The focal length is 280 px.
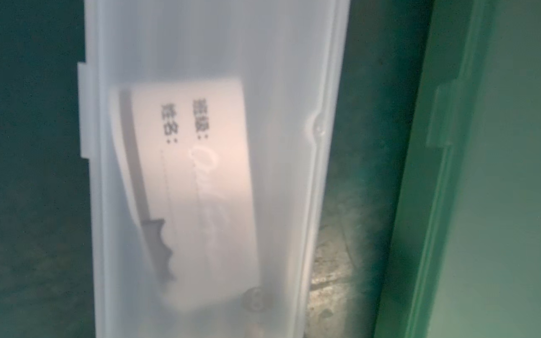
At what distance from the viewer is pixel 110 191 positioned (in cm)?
8.0

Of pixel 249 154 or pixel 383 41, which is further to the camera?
pixel 383 41

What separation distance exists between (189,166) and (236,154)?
0.01 metres

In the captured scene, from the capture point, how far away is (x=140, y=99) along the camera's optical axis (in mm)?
81

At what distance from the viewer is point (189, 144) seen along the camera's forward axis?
8.5 centimetres

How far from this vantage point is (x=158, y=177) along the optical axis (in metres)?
0.08

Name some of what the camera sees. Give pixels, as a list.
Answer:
- clear case (207,58)

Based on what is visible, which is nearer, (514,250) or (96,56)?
(96,56)

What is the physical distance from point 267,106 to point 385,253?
2.96 inches

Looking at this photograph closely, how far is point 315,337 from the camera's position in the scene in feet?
0.39

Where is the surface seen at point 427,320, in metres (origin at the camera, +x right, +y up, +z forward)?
(0.053, -0.049, 0.103)

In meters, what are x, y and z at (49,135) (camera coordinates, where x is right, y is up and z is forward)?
(-0.077, 0.012, 0.088)

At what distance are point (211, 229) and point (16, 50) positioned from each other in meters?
0.09

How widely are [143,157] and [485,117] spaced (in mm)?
101

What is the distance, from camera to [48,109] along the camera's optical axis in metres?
0.09

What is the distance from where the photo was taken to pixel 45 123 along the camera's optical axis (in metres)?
0.09

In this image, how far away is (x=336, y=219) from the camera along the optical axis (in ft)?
0.38
